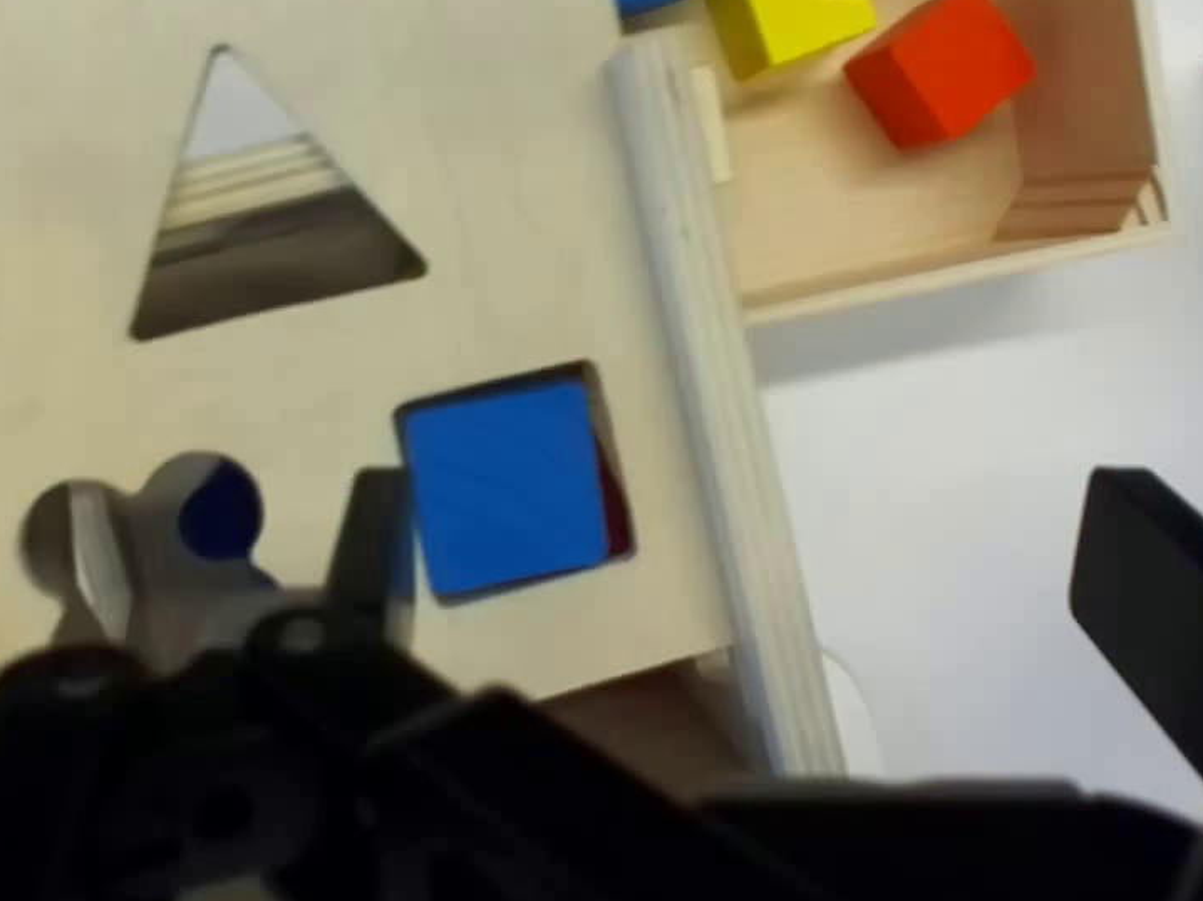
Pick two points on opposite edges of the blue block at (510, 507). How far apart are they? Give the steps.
Actual size: about 3.0 cm
Endpoints: (490, 395), (524, 579)
Size in pixels = sqrt((524 - 490)^2 + (579 - 395)^2) = 187 px
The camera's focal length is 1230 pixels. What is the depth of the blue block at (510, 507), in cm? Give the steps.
Depth = focal length * actual size / size in pixels = 1230 * 3.0 / 187 = 19.7 cm
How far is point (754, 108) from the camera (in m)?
0.329
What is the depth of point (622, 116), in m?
0.197
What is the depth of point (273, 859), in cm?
11.6
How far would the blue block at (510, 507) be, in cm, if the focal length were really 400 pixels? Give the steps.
Depth = focal length * actual size / size in pixels = 400 * 3.0 / 187 = 6.4 cm
